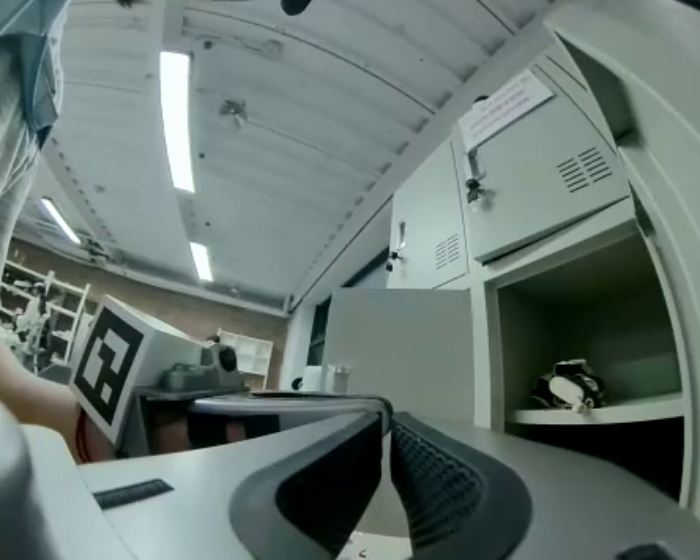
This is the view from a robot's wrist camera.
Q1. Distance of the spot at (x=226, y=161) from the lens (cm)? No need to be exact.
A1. 206

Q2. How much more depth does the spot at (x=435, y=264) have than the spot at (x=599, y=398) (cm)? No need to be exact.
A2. 35

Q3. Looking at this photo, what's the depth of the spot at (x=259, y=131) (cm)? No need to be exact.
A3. 177

